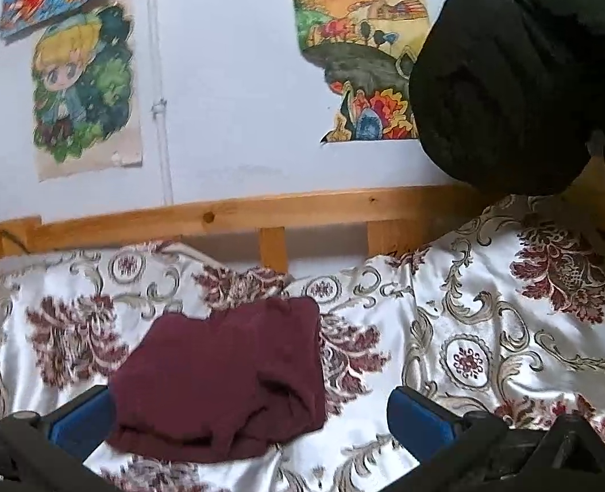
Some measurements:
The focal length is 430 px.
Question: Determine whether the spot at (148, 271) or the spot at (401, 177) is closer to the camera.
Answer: spot at (148, 271)

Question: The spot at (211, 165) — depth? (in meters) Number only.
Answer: 0.789

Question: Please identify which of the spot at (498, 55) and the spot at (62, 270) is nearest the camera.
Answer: spot at (498, 55)

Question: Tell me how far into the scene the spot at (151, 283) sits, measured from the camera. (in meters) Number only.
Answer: 0.666

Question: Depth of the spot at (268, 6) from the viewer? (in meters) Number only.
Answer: 0.730

